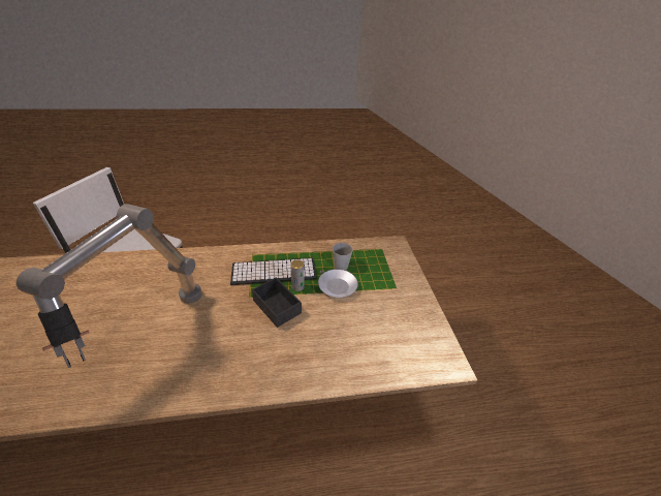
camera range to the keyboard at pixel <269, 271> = 1.49 meters
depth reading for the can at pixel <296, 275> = 1.37 meters
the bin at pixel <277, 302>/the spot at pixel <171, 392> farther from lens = The bin at pixel <277, 302>
